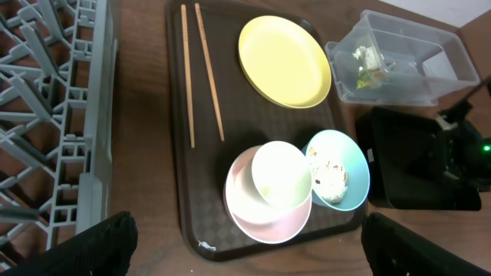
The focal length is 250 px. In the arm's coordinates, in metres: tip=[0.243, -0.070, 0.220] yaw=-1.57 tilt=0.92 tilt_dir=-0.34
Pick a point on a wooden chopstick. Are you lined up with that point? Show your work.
Wooden chopstick: pixel (202, 37)
Where the gripper would land, going straight down: (166, 235)
Offset right in the picture ≈ 0.015 m
Offset up in the picture ≈ 0.292 m
Picture right, in the arm's axes = (cos(yaw), sin(yaw)) = (cos(-1.57), sin(-1.57)) = (0.001, -1.000)
Picture up, in the arm's axes = (-sin(yaw), cos(yaw)) = (1.000, 0.001)
Move = offset right × picture right + offset up × picture up = 0.015 × (0.001, -1.000) + 0.292 × (1.000, 0.001) = (0.292, -0.015) m
Target = tip + move = (0.243, -0.070) + (0.292, -0.015) = (0.535, -0.085) m
Length of the move = √(0.292² + (-0.015)²) = 0.292 m
Lined up (within 0.02 m)? 0.292 ≥ 0.02, so no
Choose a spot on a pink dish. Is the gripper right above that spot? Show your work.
Pink dish: pixel (275, 232)
Where the gripper would land, going straight down: (166, 235)
Offset right in the picture ≈ 0.124 m
Offset up in the picture ≈ 0.004 m
Picture right, in the arm's axes = (cos(yaw), sin(yaw)) = (cos(-1.57), sin(-1.57)) = (0.001, -1.000)
Picture up, in the arm's axes = (-sin(yaw), cos(yaw)) = (1.000, 0.001)
Move = offset right × picture right + offset up × picture up = 0.124 × (0.001, -1.000) + 0.004 × (1.000, 0.001) = (0.004, -0.124) m
Target = tip + move = (0.243, -0.070) + (0.004, -0.124) = (0.247, -0.194) m
Length of the move = √(0.004² + (-0.124)²) = 0.124 m
Lined up (within 0.02 m)? 0.124 ≥ 0.02, so no
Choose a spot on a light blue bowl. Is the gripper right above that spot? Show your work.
Light blue bowl: pixel (331, 142)
Where the gripper would land, going straight down: (166, 235)
Offset right in the picture ≈ 0.239 m
Offset up in the picture ≈ 0.144 m
Picture right, in the arm's axes = (cos(yaw), sin(yaw)) = (cos(-1.57), sin(-1.57)) = (0.001, -1.000)
Picture up, in the arm's axes = (-sin(yaw), cos(yaw)) = (1.000, 0.001)
Move = offset right × picture right + offset up × picture up = 0.239 × (0.001, -1.000) + 0.144 × (1.000, 0.001) = (0.144, -0.239) m
Target = tip + move = (0.243, -0.070) + (0.144, -0.239) = (0.387, -0.309) m
Length of the move = √(0.144² + (-0.239)²) = 0.279 m
Lined up (within 0.02 m)? 0.279 ≥ 0.02, so no
